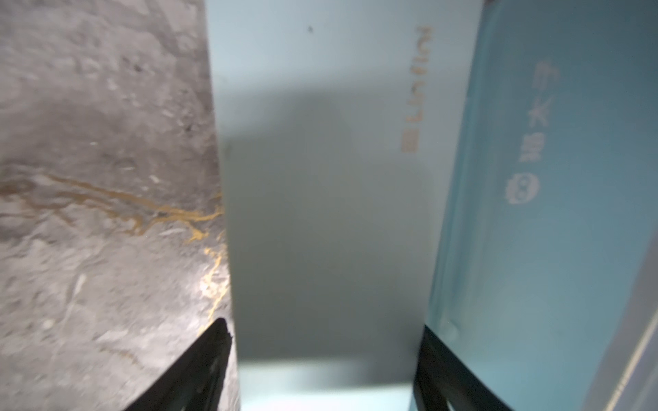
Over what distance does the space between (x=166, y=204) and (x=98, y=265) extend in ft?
0.127

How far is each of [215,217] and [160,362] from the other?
0.243ft

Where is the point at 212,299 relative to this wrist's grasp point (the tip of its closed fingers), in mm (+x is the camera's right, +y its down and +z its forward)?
(-47, -12, 4)

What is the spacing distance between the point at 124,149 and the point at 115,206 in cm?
2.1

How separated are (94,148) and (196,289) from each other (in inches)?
2.43

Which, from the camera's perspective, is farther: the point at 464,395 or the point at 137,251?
the point at 137,251

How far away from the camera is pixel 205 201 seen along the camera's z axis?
8.8 cm

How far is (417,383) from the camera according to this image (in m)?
0.083

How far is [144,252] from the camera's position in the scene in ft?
0.303

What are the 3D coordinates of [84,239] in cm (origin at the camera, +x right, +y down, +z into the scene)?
(-9.2, 1.4, 9.0)

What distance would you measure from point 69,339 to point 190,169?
0.094m

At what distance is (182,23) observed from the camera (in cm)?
7.4

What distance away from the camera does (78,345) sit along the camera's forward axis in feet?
0.334

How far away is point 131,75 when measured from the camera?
7.7 cm

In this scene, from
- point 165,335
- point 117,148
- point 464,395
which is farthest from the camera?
point 165,335

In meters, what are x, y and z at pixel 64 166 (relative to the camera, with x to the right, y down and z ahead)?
(-0.092, -0.012, 0.083)

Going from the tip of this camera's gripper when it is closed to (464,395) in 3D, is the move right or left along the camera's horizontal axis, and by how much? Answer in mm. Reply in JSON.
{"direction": "right", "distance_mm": 37}

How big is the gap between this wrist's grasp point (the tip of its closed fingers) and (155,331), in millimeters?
74

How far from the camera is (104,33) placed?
73mm

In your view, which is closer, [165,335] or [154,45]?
[154,45]

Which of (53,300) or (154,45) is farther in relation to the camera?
(53,300)

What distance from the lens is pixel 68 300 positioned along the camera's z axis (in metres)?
0.096

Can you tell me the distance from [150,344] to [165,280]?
33 mm

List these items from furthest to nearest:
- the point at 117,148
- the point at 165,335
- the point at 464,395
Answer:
the point at 165,335 > the point at 117,148 > the point at 464,395

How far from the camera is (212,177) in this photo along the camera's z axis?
0.283 ft

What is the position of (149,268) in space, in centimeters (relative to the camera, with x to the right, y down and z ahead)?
(-7.0, 2.5, 9.4)
